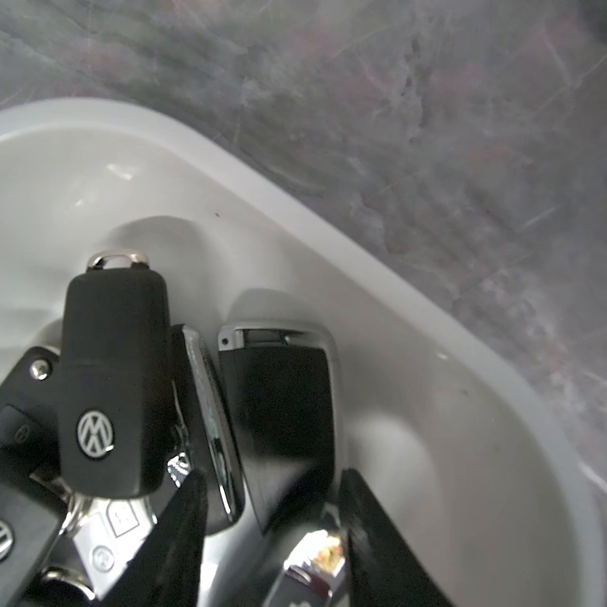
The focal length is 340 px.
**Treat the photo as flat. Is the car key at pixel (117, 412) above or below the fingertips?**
above

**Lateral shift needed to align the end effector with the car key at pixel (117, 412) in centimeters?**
left 4.3 centimetres

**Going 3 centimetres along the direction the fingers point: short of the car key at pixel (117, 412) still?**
no

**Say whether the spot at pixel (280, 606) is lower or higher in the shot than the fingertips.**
lower

